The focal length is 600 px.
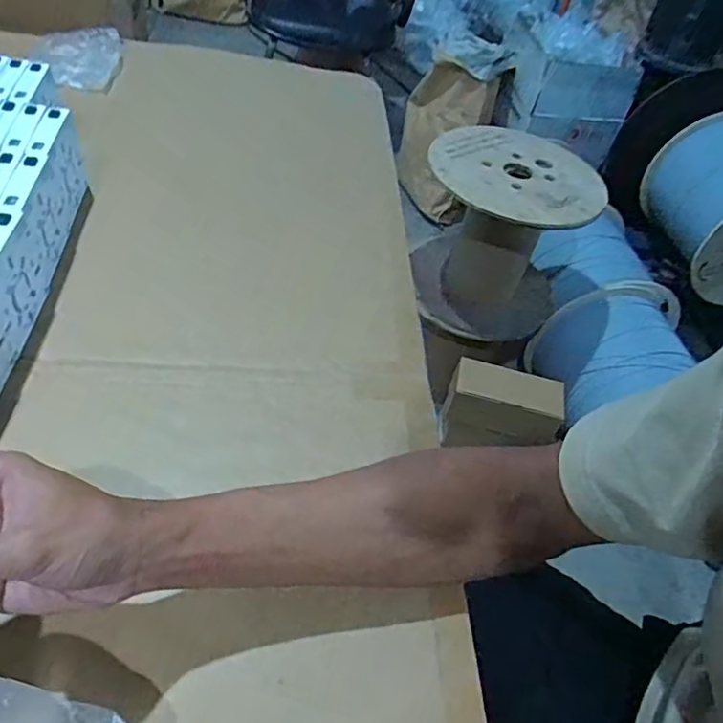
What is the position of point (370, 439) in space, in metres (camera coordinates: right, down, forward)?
(0.007, 0.064, 0.491)

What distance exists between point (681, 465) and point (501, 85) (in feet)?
5.95

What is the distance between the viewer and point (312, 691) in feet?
1.18

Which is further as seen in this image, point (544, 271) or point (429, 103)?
point (429, 103)

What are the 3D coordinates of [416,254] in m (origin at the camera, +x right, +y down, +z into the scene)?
(0.124, -0.241, 1.358)

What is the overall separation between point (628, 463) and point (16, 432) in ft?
1.36

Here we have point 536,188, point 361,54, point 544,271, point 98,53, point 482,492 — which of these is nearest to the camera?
point 482,492

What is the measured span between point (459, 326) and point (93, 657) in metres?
1.00

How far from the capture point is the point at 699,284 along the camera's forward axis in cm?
144.9

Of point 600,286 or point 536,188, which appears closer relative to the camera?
point 536,188

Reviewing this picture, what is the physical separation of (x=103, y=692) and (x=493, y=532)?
247 millimetres

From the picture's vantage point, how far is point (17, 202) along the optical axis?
0.49 metres

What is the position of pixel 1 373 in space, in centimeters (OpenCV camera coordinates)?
(-28.0, 0.9, 46.8)

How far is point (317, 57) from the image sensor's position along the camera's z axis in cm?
210.0

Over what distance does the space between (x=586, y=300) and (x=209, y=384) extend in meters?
1.05

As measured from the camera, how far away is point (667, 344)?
1.25 m

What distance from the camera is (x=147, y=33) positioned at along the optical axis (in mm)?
1880

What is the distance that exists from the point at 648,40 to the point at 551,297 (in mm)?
990

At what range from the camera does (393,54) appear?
8.228ft

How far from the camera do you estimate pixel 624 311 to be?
1.31m

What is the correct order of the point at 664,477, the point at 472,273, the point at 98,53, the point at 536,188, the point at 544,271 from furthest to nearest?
the point at 544,271 → the point at 472,273 → the point at 536,188 → the point at 98,53 → the point at 664,477

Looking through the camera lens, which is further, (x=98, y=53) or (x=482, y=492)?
(x=98, y=53)

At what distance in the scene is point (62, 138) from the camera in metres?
0.57
